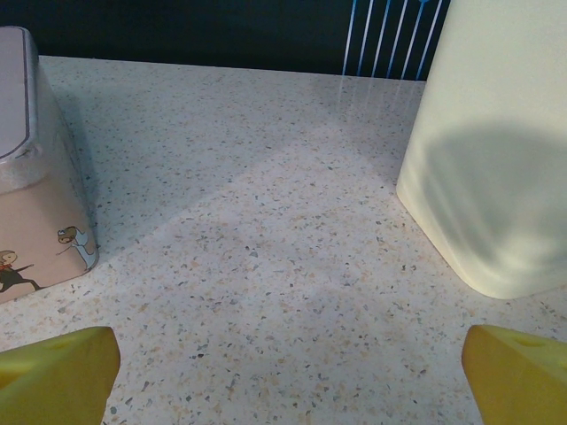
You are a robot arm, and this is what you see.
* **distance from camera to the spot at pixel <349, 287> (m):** 0.206
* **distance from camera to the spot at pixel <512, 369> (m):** 0.075
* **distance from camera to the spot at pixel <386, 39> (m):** 0.405
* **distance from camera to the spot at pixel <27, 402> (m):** 0.064
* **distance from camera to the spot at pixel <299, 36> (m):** 0.410
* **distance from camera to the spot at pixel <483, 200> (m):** 0.184
